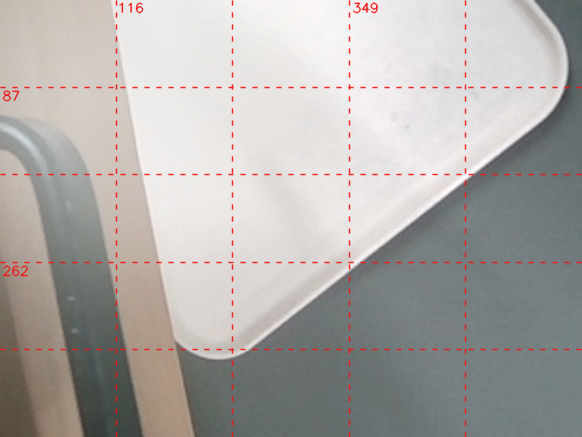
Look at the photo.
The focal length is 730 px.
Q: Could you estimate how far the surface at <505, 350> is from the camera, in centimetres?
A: 39.0
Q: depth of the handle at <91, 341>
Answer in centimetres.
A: 14.9
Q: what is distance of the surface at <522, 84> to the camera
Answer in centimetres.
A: 37.3
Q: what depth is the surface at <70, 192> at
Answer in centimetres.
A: 15.5
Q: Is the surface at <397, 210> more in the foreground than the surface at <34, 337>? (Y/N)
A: N
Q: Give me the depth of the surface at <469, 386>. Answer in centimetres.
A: 39.7
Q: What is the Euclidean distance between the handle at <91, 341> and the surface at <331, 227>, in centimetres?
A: 26.7
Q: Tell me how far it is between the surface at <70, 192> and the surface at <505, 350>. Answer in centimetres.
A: 29.6
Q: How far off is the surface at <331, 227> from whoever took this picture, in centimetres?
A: 40.7
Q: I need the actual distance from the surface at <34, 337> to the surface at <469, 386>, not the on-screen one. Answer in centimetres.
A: 27.5
